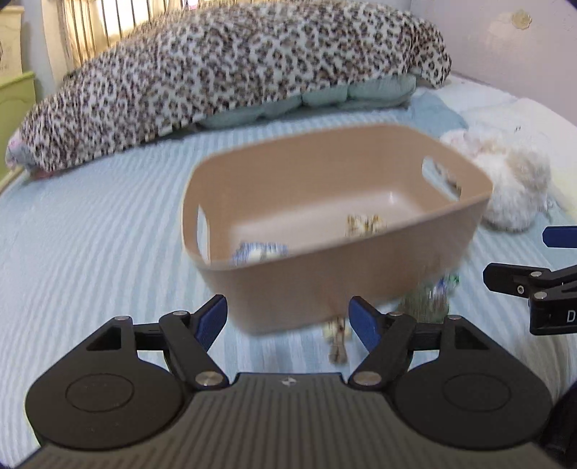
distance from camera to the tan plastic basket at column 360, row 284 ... 0.209 meters
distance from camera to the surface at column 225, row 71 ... 0.574 meters
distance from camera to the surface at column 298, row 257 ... 0.167 meters
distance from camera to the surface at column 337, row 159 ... 0.353 meters
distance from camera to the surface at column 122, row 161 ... 0.601 meters
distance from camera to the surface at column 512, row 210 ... 0.284 meters
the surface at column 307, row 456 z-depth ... 0.037 meters
